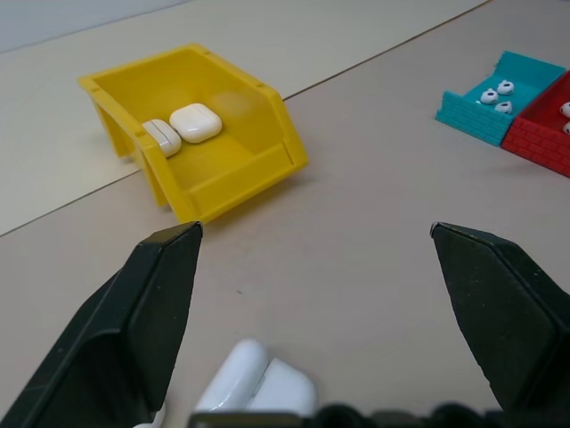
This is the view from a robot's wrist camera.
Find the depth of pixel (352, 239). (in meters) Looks like 0.246 m.
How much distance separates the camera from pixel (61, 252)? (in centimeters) Estimated at 24.0 cm.
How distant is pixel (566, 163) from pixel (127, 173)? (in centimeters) Somewhere around 36.9 cm.
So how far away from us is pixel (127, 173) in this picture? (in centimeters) Pixel (127, 173) sits about 29.3 cm away.
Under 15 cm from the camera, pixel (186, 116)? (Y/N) N.
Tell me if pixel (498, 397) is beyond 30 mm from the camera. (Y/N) Y.
